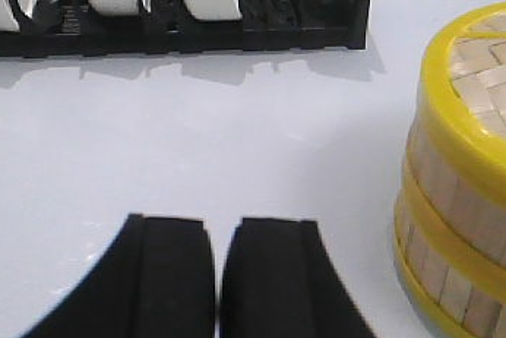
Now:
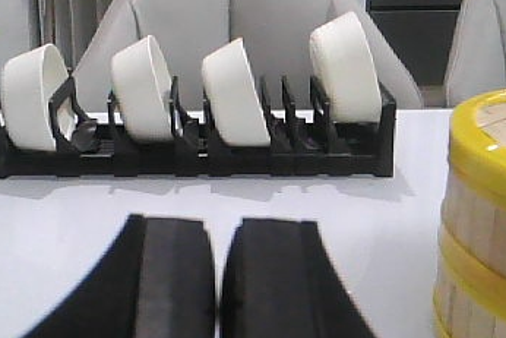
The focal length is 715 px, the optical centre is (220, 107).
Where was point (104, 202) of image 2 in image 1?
[75, 88]
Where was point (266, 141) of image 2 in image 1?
[237, 16]
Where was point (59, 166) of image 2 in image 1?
[24, 45]
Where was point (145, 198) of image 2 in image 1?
[117, 82]
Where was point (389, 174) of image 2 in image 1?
[362, 46]
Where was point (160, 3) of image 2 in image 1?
out of view
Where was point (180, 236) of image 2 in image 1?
on the gripper
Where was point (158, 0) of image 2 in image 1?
out of view
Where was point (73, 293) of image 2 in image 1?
on the gripper
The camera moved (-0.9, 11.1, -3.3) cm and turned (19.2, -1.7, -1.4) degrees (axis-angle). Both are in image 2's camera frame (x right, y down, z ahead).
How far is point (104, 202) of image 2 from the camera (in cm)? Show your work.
Match in image 1: (75, 88)
Lens distortion: small
Corrected for the turn = (75, 88) rotated by (-19.2, 1.7, 1.4) degrees = (88, 331)
Disparity in y = 331 - 202 = 129 px
Pixels from centre = 331 - 107 = 224 px
Depth = (focal length * move down - pixels from centre * move ahead) / disparity = (715 * 11.1 - 224 * (-3.3)) / 129 = (7936.5 - (-739.2)) / 129 = 8675.7 / 129 = 67.3 cm
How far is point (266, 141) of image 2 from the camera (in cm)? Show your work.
Match in image 1: (237, 16)
Lens distortion: small
Corrected for the turn = (237, 16) rotated by (-19.2, 1.7, 1.4) degrees = (258, 259)
Disparity in y = 259 - 141 = 118 px
Pixels from centre = 259 - 107 = 152 px
Depth = (focal length * move down - pixels from centre * move ahead) / disparity = (715 * 11.1 - 152 * (-3.3)) / 118 = (7936.5 - (-501.6)) / 118 = 8438.1 / 118 = 71.5 cm
